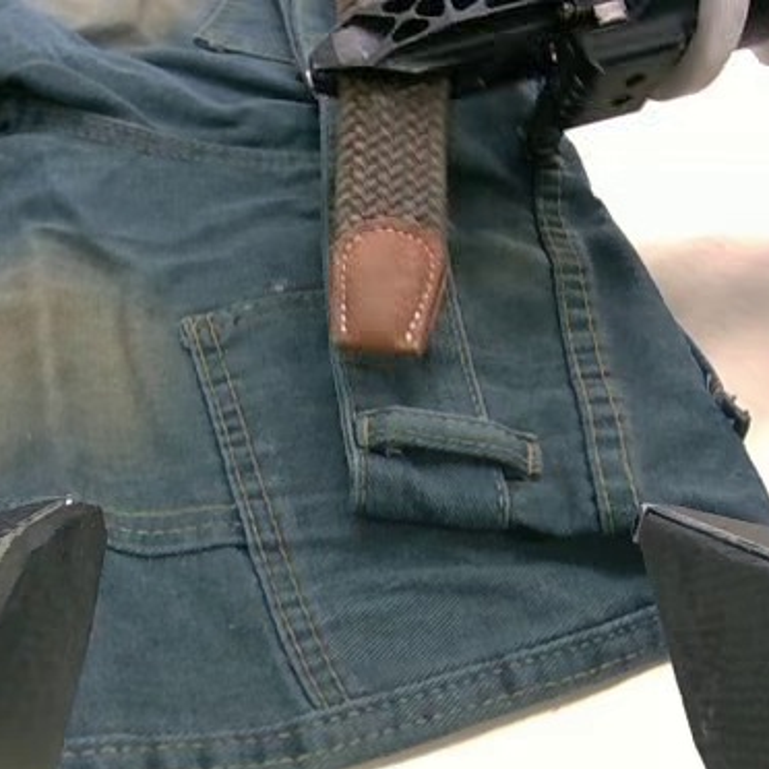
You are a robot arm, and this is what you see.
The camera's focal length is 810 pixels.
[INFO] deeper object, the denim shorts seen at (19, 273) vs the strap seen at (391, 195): the denim shorts
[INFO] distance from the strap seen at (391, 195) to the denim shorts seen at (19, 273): 4.7 inches
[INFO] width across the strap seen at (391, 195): 1.2 inches
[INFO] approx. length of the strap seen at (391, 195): 2.8 inches
